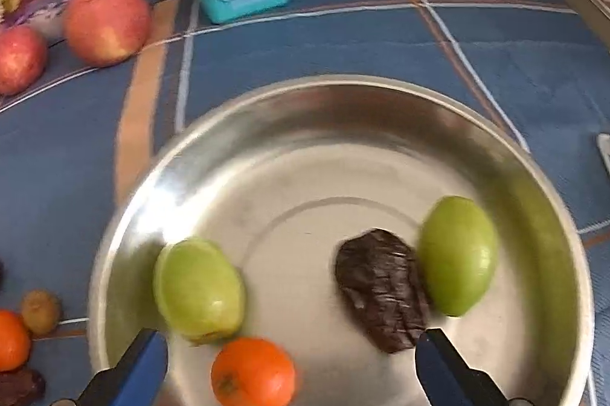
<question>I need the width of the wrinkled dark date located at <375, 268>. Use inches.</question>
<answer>1.3 inches</answer>
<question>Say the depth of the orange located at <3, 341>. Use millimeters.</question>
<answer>162 millimeters</answer>
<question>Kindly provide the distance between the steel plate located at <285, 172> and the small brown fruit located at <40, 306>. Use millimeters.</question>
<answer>160 millimeters</answer>
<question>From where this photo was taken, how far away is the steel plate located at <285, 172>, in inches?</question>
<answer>8.0 inches</answer>
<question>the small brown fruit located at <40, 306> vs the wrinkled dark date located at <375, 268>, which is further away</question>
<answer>the small brown fruit</answer>
